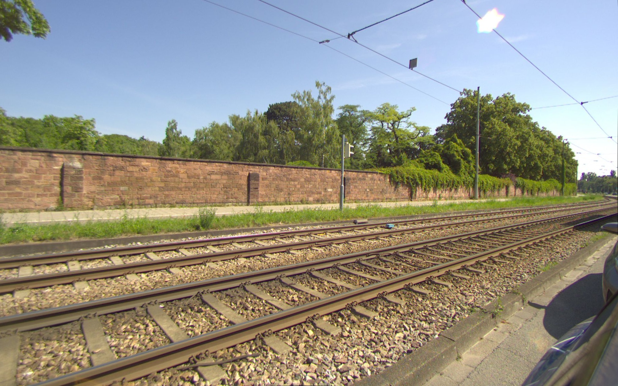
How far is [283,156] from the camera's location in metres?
46.6

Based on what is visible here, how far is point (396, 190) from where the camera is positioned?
946 inches

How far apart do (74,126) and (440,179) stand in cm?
6516

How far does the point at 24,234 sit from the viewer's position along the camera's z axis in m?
6.49

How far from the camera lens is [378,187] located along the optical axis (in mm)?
22613

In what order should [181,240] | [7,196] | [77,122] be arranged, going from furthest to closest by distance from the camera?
[77,122], [7,196], [181,240]

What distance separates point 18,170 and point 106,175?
244 centimetres

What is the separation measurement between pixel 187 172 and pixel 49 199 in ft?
15.9

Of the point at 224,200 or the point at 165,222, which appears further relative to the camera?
the point at 224,200

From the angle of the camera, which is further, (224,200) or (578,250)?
(224,200)

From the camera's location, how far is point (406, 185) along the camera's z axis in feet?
81.6

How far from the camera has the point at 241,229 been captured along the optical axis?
9.03 metres

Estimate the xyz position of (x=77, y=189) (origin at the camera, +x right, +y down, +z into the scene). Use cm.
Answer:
(-805, 0, 1132)

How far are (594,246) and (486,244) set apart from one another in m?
2.36

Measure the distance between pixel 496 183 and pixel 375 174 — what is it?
24239 millimetres

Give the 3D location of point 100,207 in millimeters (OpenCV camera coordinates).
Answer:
(-7576, 660, 11829)

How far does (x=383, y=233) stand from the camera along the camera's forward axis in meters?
9.49

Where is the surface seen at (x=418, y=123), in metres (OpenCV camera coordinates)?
(16.36, -9.17, 46.04)

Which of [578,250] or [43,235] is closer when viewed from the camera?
[43,235]

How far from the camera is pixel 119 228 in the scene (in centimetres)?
747

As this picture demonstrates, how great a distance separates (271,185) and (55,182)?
8.94 m

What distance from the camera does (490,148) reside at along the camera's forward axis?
4786cm

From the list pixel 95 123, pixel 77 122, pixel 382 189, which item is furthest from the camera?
pixel 95 123
